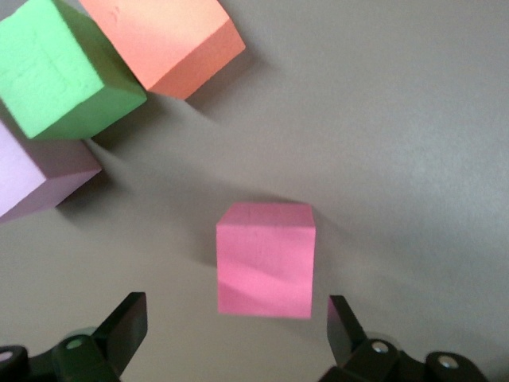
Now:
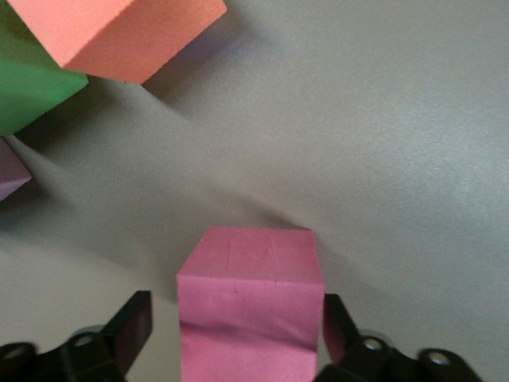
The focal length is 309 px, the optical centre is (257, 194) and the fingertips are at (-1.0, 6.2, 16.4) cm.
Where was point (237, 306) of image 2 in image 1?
[257, 244]
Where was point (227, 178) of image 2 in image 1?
[246, 166]
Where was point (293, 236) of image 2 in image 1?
[295, 207]
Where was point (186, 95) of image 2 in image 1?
[216, 107]
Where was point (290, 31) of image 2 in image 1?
[290, 60]
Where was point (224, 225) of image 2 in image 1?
[245, 202]
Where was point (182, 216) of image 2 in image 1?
[212, 197]
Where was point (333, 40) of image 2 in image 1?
[320, 66]
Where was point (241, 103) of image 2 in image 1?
[255, 111]
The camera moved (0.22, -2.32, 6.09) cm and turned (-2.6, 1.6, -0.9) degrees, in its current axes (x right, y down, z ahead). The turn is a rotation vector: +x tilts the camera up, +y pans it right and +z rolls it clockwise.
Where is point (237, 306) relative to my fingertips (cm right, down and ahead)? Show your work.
Match in image 1: (257, 244)
Lens distortion: small
Corrected for the turn = (257, 244) rotated by (2.6, -1.6, 0.9) degrees = (248, 230)
Disparity in y = 230 - 306 = -76 px
Pixels from centre = 230 - 194 = 36 px
Depth = (focal length × move down - pixels from centre × move ahead) / disparity = (309 × (-2.32) - 36 × 6.09) / (-76) = (-716.88 - 219.24) / (-76) = -936.12 / (-76) = 12.3 cm
Right of the camera = (x - centre x) × depth / focal length = (237 - 257) × 12.3 / 309 = -0.8 cm
Down from the camera = (y - centre y) × depth / focal length = (306 - 194) × 12.3 / 309 = 4.5 cm
Offset = (right, down, depth) - fingertips = (-0.8, 4.5, 12.3) - (-1.0, 6.2, 16.4) = (0.2, -1.7, -4.1) cm
Between the fingers? no
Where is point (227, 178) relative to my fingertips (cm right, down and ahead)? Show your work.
Match in image 1: (246, 166)
Lens distortion: small
Corrected for the turn = (246, 166) rotated by (2.6, -1.6, 0.9) degrees = (238, 152)
Disparity in y = 152 - 178 = -26 px
Pixels from centre = 152 - 194 = -42 px
Depth = (focal length × move down - pixels from centre × move ahead) / disparity = (309 × (-2.32) - (-42) × 6.09) / (-26) = (-716.88 - (-255.78)) / (-26) = -461.1 / (-26) = 17.7 cm
Right of the camera = (x - centre x) × depth / focal length = (227 - 257) × 17.7 / 309 = -1.7 cm
Down from the camera = (y - centre y) × depth / focal length = (178 - 194) × 17.7 / 309 = -0.9 cm
Offset = (right, down, depth) - fingertips = (-1.7, -0.9, 17.7) - (-1.0, 6.2, 16.4) = (-0.7, -7.1, 1.3) cm
Between the fingers? no
